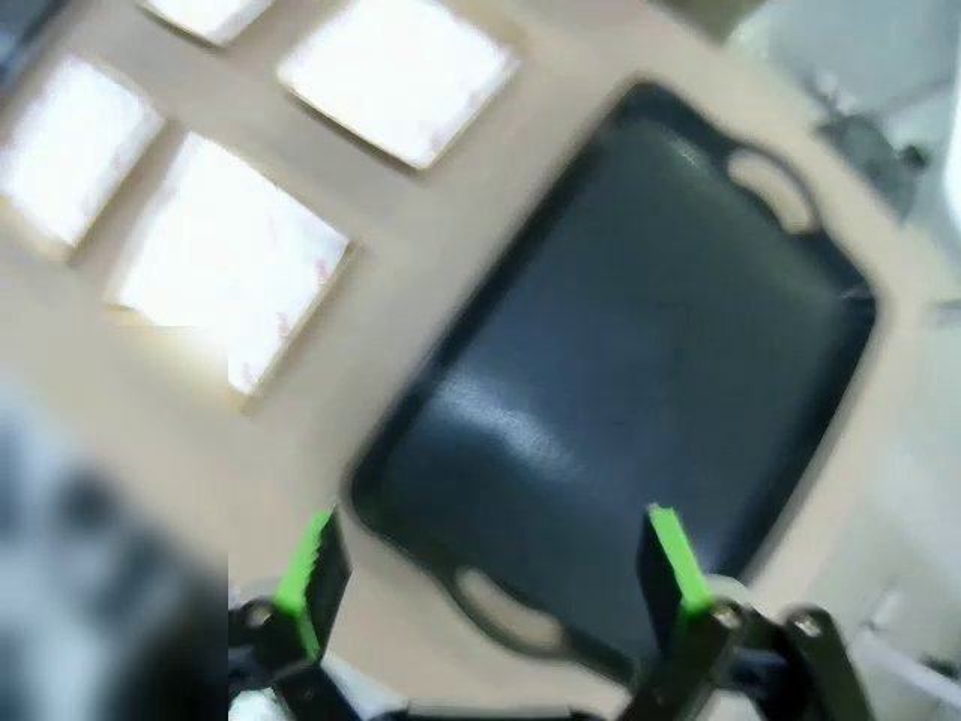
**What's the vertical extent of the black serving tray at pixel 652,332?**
It stands 16 mm high.

